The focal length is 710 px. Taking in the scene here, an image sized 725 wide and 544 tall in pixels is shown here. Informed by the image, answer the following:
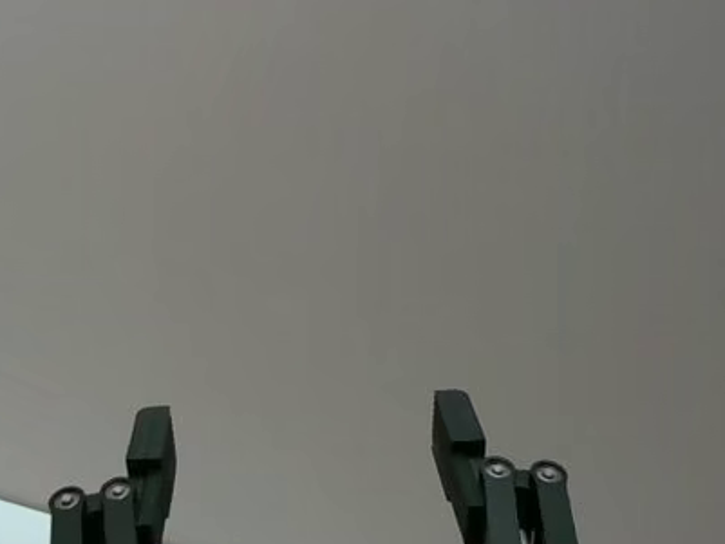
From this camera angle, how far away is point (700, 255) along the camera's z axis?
0.332 meters

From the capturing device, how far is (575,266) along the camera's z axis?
0.344 metres

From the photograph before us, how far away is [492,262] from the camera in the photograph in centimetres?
35.1

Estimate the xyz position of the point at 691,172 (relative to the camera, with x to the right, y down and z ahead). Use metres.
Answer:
(0.143, -0.044, 0.324)

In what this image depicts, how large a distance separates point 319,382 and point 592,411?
0.135m

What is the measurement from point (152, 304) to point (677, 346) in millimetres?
266

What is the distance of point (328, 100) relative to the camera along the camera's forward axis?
1.137 ft

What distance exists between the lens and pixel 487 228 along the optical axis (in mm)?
347

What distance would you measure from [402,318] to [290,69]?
13.7cm

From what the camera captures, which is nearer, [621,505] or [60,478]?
[621,505]

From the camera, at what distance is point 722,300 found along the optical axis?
1.097 feet

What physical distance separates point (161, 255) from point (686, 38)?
0.275 meters

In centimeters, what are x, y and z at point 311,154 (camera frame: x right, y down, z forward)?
(-2.6, -5.9, 35.5)

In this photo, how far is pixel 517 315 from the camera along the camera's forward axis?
13.95 inches

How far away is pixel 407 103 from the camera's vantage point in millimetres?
340

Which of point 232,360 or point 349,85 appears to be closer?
point 349,85

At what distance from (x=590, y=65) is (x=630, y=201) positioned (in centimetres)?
6.3

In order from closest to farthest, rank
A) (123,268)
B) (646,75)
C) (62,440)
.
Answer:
(646,75), (123,268), (62,440)

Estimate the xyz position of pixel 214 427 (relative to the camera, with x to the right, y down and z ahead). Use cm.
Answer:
(-8.4, 8.8, 40.4)

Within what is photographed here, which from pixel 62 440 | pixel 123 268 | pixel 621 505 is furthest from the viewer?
pixel 62 440

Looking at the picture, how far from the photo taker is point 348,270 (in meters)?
0.366

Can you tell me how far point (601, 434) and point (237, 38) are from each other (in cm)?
26.3

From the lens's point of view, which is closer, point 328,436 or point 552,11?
point 552,11
